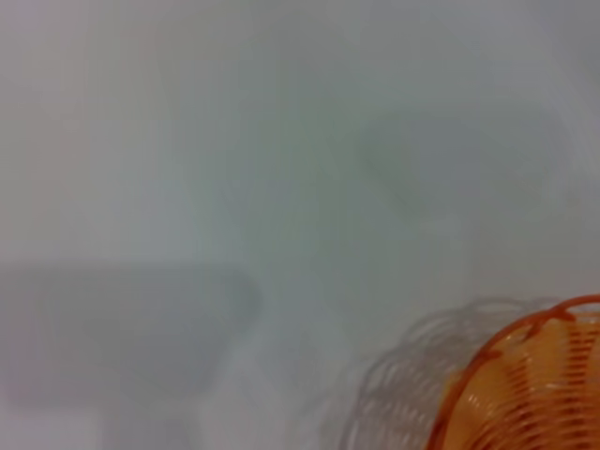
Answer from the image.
Camera-to-point x=457, y=221 range? No need to be exact.
about 30 centimeters
Camera-to-point x=487, y=239 range? No need to be exact.
about 30 centimeters
Camera-to-point x=217, y=105 range? No need to be exact.
about 32 centimeters
Camera-to-point x=349, y=89 range? No need to be exact.
about 33 centimeters
